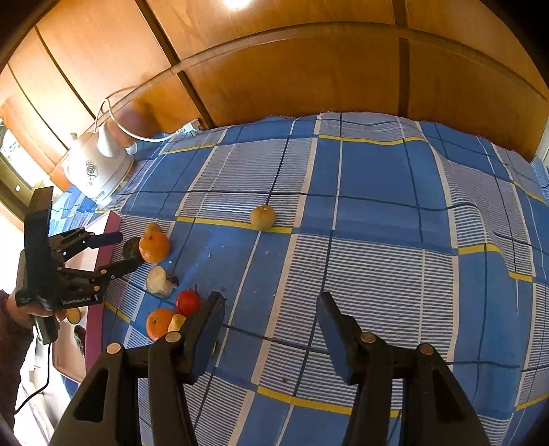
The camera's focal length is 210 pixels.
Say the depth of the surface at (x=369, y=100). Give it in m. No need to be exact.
about 0.27 meters
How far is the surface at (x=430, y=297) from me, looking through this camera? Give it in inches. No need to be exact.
about 6 inches
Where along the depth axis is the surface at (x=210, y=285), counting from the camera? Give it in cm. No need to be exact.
about 21 centimeters
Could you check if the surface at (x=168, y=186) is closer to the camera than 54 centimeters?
yes
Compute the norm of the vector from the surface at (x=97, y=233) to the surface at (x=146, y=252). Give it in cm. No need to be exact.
about 23 centimeters
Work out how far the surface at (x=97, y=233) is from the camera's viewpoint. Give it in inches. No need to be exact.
about 13 inches
